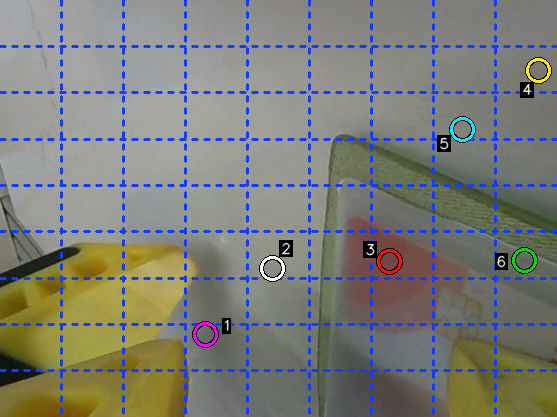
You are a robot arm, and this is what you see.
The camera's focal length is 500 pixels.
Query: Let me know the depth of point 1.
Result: 22.3 cm
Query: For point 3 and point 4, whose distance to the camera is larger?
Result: point 3
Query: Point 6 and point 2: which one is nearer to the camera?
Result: point 6
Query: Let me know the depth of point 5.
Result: 9.0 cm
